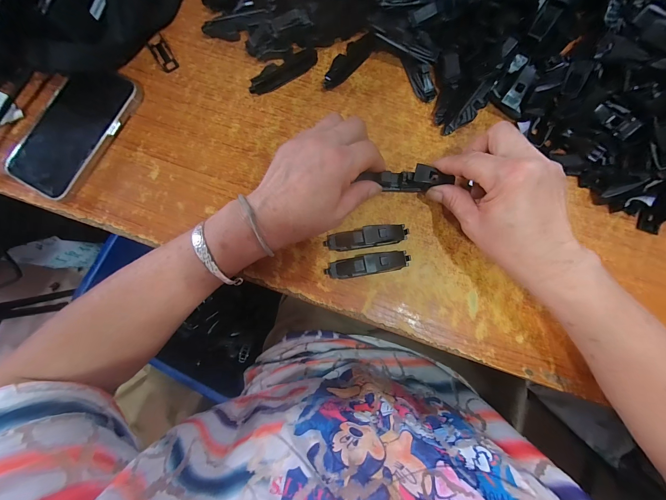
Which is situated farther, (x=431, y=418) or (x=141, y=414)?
(x=141, y=414)

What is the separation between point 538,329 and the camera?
273mm

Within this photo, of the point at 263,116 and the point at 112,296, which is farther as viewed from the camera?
the point at 263,116

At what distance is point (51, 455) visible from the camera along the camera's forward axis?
16.2 centimetres

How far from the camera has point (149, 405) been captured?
52.2cm

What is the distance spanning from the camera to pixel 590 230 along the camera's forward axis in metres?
0.286

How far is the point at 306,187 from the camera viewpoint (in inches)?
8.77

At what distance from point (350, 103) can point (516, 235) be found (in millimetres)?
216

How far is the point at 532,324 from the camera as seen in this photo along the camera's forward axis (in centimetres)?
27.4

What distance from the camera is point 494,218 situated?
21.5 cm

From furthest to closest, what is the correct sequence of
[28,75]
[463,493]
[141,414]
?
[141,414] > [28,75] > [463,493]

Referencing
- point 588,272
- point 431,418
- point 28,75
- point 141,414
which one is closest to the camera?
point 588,272

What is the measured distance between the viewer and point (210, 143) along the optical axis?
0.302 metres

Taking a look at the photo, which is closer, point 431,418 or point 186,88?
point 431,418

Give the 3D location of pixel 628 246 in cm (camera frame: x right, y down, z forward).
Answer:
(29.8, -0.4, 28.3)

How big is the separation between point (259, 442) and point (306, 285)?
0.134 m

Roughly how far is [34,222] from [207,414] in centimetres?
51.1

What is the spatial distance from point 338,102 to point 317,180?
141mm

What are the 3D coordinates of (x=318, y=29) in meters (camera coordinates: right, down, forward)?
(-0.016, -0.238, 0.302)

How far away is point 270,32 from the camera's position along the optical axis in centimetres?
28.9

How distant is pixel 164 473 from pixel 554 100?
48.5cm

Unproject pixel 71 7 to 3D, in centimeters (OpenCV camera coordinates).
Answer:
(-26.8, -24.8, 28.6)

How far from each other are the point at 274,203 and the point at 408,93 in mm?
206
